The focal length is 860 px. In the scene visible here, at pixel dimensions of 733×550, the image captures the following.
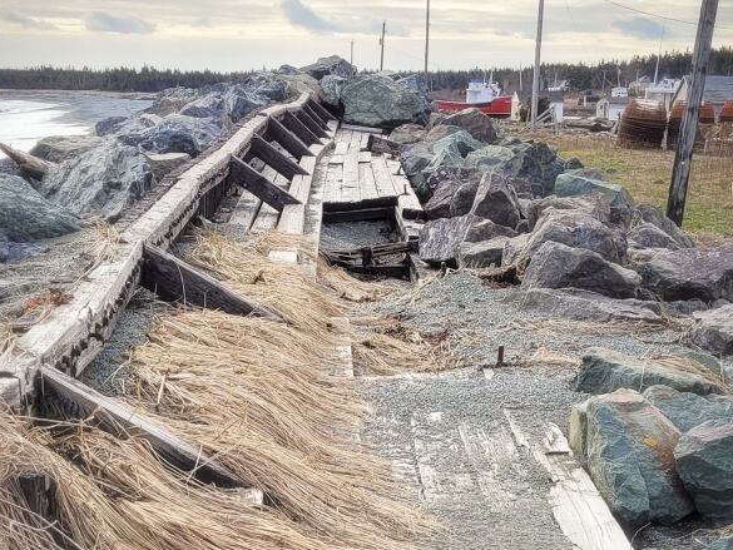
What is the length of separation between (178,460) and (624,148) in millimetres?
28334

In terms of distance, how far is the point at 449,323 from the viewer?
5.75 m

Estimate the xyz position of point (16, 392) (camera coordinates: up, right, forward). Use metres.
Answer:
(-0.41, -1.21, 2.93)

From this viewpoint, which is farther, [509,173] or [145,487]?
[509,173]

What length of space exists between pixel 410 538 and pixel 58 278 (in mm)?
2351

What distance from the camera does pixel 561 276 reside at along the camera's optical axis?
244 inches

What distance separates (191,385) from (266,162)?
7350 millimetres

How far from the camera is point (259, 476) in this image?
3.22 metres

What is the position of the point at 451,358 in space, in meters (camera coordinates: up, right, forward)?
(-0.50, 0.50, 5.09)

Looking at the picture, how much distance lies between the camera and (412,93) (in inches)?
808

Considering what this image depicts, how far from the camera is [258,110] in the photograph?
1360 centimetres

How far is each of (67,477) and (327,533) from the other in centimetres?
95

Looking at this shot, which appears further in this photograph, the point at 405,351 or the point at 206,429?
the point at 405,351

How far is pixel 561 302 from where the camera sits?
19.1 ft

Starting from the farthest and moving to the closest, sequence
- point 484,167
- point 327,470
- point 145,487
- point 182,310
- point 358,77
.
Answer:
point 358,77 > point 484,167 > point 182,310 > point 327,470 > point 145,487

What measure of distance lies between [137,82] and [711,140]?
3607 cm

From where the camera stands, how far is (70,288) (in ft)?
13.7

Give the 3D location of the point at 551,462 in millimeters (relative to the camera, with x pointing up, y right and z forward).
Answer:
(-803, 792, 3699)

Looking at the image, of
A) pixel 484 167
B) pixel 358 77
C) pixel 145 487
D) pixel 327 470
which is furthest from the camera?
pixel 358 77

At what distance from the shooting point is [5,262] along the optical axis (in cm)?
538

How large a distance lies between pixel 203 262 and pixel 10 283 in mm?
1745

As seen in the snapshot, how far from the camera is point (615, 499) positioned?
10.9 feet
